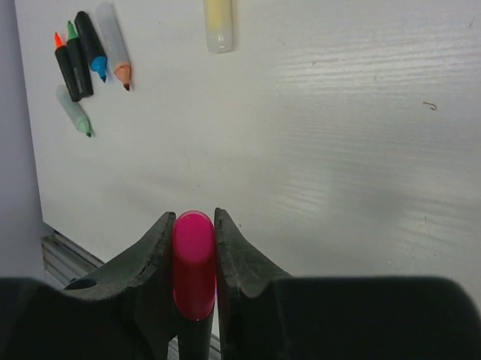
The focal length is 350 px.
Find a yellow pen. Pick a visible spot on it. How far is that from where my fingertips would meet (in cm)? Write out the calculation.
Where the fingertips would meet: pixel (196, 218), depth ≈ 14.9 cm
Yellow pen: pixel (217, 3), depth ≈ 26.9 cm
Forward = object depth - fingertip depth = 26.9 - 14.9 = 12.0 cm
Right of the fingertips ≈ 1.2 cm
Down from the fingertips ≈ -15.3 cm
Distance = sqrt(forward^2 + right^2 + down^2) = sqrt(12.0^2 + 1.2^2 + (-15.3)^2) = 19.5 cm
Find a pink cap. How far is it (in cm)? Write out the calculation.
Location: (194, 250)
Edge pixels: (193, 211), (193, 319)
Apparent span = 319 - 211 = 108 px
Physical span ≈ 4.0 cm
Distance from the camera = focal length * physical span / apparent span = 350 * 4.0 / 108 = 13.0 cm
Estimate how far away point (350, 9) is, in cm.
20.9
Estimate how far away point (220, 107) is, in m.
0.30
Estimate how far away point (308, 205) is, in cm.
25.4
